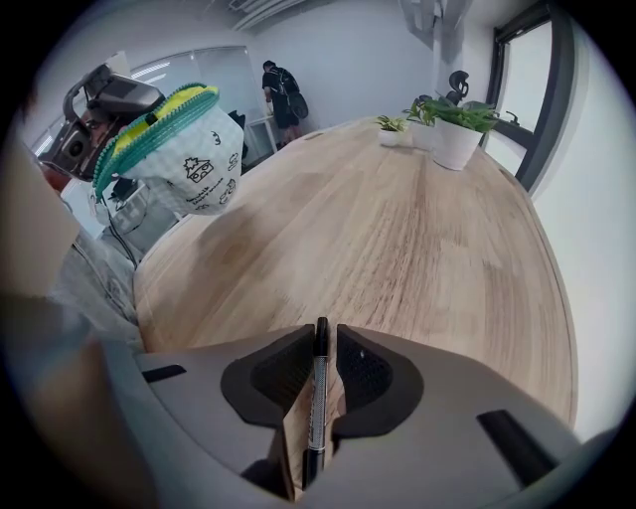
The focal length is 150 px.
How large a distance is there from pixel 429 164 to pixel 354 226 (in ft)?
0.890

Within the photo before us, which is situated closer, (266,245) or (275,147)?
(266,245)

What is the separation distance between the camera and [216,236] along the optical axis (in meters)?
0.194

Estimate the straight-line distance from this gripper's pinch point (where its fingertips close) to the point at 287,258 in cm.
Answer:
7.4

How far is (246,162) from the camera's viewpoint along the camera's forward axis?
2546mm

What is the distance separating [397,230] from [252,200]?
0.232 meters

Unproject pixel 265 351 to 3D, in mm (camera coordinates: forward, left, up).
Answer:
(64, 30, -49)

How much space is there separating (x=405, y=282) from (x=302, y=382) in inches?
4.42

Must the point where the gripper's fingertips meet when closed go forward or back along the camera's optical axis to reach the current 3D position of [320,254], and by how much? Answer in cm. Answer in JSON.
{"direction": "forward", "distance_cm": 4.5}

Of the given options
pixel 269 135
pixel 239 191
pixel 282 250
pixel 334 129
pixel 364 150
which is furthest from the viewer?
pixel 269 135

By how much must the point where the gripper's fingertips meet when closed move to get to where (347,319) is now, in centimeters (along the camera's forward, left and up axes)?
(0.5, -2.4, 0.1)

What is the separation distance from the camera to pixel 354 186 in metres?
0.223

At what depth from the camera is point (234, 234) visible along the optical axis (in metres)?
0.191

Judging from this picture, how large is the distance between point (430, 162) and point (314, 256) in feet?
1.136

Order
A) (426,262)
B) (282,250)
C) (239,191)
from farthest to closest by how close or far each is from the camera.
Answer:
(239,191)
(282,250)
(426,262)

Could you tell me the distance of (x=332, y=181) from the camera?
0.242 metres

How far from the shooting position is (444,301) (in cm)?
10.7

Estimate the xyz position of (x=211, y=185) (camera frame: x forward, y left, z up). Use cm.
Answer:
(13.8, 13.0, 7.7)

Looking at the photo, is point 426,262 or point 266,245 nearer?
point 426,262

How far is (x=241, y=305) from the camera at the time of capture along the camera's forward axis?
127mm

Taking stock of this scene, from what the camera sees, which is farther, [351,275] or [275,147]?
[275,147]

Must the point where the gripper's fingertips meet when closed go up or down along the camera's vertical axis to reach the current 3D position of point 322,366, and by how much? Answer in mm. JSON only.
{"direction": "down", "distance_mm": 31}

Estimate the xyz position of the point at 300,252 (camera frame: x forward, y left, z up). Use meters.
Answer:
(0.157, 0.026, 0.001)

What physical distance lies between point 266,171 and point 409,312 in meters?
0.380

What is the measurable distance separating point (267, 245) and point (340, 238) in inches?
3.31

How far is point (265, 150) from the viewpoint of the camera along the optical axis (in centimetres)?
274.9

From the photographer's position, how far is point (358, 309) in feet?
0.377
